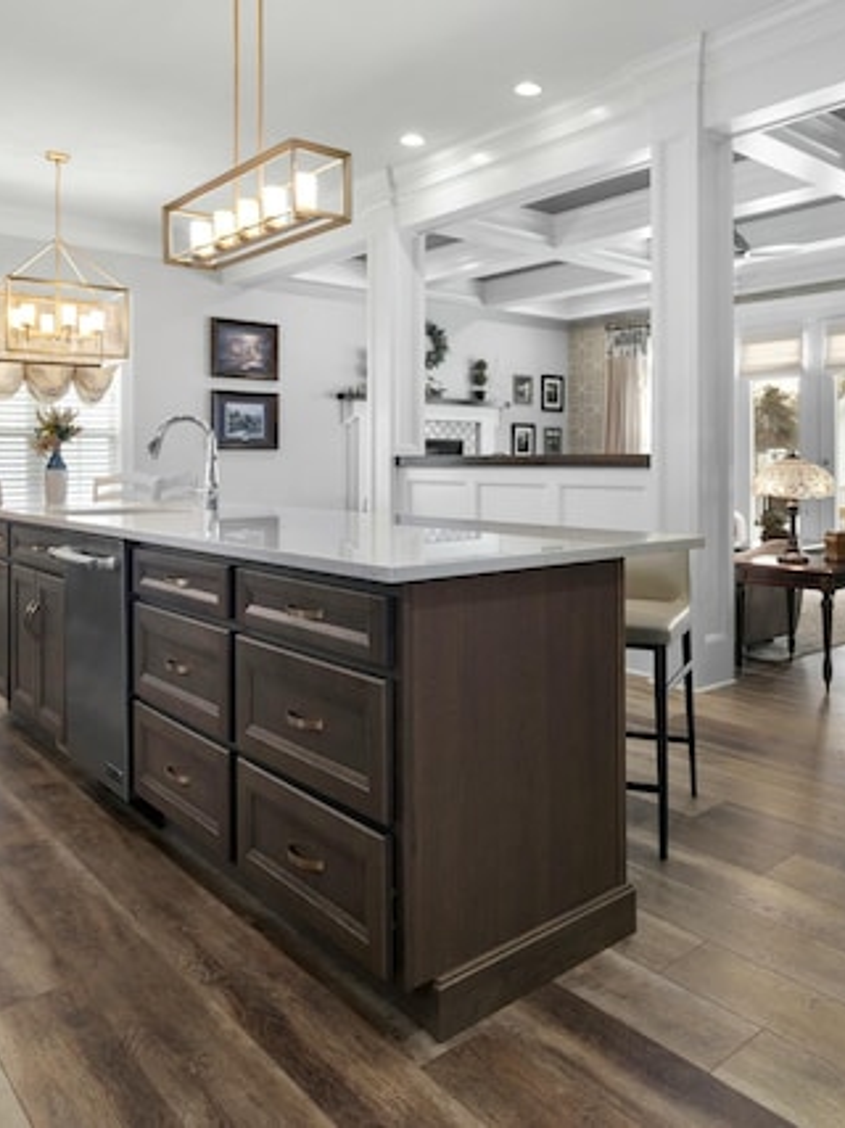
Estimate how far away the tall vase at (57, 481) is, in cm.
497.3
